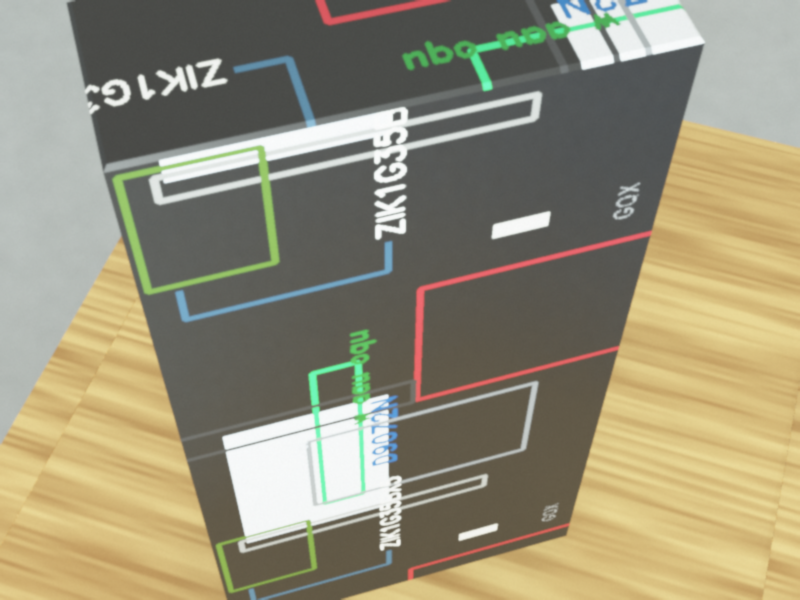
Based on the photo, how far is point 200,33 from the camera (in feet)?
0.651

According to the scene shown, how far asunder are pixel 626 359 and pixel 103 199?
5.687ft

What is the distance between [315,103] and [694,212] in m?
0.260

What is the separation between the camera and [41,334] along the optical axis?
187.5 centimetres

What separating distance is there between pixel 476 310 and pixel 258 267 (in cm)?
5.1

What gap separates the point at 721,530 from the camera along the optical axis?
358 mm

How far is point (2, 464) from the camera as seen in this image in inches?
14.47

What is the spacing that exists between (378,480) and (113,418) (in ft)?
0.388

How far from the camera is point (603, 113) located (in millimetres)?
206

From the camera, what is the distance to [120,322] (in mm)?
396

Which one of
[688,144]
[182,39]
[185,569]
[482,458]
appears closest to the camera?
[182,39]

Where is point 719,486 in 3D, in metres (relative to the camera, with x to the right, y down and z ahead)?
(0.093, 0.055, 0.366)

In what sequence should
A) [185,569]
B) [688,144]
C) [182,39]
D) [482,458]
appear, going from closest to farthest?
[182,39] → [482,458] → [185,569] → [688,144]

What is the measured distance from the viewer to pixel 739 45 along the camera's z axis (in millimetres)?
2234

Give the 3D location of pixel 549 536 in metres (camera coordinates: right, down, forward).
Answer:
(0.042, 0.067, 0.352)

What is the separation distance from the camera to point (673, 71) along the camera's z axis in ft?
0.665

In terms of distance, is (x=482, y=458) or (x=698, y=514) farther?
(x=698, y=514)

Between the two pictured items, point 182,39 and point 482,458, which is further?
point 482,458

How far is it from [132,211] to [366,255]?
45 mm

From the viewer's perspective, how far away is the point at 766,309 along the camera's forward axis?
15.80 inches

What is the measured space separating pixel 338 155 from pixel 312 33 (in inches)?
0.81

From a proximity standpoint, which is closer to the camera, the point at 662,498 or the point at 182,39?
the point at 182,39

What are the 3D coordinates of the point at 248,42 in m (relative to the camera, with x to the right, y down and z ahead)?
(-0.024, -0.041, 0.197)
